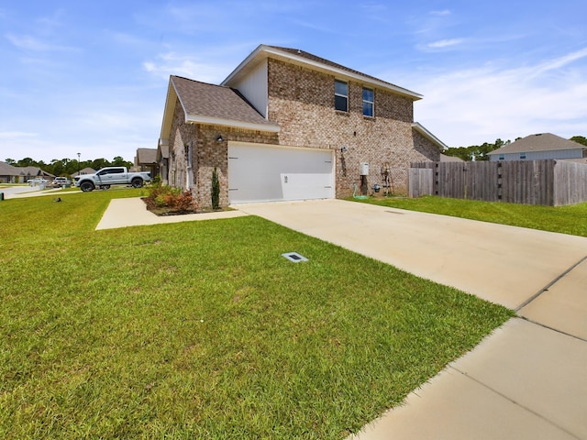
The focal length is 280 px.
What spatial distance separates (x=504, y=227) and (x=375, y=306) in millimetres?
5994

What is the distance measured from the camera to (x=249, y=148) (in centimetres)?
1118

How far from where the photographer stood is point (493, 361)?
2.08 metres

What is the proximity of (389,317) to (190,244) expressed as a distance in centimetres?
378

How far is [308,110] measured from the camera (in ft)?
41.0

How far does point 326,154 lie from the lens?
13547 millimetres

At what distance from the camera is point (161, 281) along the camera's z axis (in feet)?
11.3

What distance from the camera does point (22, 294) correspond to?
3.09 metres

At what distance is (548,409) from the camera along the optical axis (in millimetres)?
1650

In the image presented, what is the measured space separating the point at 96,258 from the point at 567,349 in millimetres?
5717

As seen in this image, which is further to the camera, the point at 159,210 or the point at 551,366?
the point at 159,210

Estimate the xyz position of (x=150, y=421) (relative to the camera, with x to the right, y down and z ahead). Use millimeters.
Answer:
(-792, 1118, 1534)

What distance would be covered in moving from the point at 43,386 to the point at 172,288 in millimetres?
1523

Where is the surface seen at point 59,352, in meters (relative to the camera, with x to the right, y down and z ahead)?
(-1.79, 1.01, 2.11)

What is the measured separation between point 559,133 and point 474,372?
174 feet

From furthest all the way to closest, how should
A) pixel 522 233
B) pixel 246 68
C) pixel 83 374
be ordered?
pixel 246 68 → pixel 522 233 → pixel 83 374

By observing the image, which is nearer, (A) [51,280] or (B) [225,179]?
(A) [51,280]

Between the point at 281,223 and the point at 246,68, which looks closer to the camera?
the point at 281,223

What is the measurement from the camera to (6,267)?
3.95m

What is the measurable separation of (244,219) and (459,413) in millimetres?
6473

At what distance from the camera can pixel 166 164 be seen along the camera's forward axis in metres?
21.8

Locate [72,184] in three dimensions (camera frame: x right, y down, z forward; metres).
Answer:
(-37.27, -5.97, 46.66)

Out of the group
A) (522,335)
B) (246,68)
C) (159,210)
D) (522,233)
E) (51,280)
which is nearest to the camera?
(522,335)
